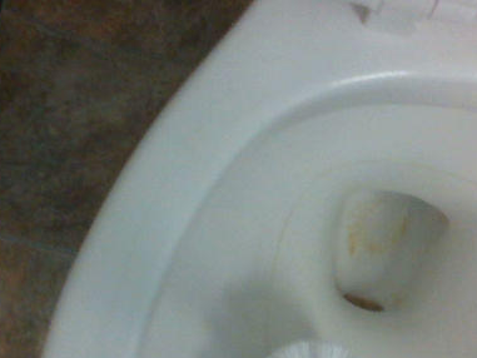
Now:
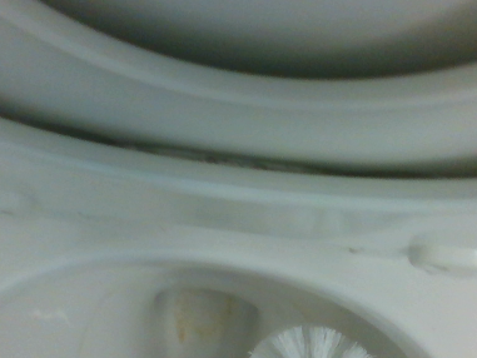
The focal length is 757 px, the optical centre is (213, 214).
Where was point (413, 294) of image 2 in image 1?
out of view
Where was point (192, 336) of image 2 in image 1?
[364, 255]
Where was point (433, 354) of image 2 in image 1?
out of view
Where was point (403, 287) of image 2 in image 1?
out of view
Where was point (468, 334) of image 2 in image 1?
out of view
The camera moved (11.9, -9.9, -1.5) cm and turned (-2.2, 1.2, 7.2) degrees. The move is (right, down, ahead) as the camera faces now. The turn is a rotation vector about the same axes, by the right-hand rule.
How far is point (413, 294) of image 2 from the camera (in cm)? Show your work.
In image 1: out of view, so can't triangulate
Depth by eye: about 33.1 cm
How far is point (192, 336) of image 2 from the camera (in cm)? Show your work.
In image 1: (364, 255)
Lens distortion: small
With the camera's turn undone = (364, 255) rotated by (2.2, -1.2, -7.2) degrees = (350, 208)
Parallax in x = 350 - 192 = 158 px
Pixels from centre = 350 - 213 = 137 px
Depth = (focal length * move right - pixels from centre * move ahead) / parallax = (757 * 11.9 - 137 * (-1.5)) / 158 = (9008.3 - (-205.5)) / 158 = 9213.8 / 158 = 58.3 cm
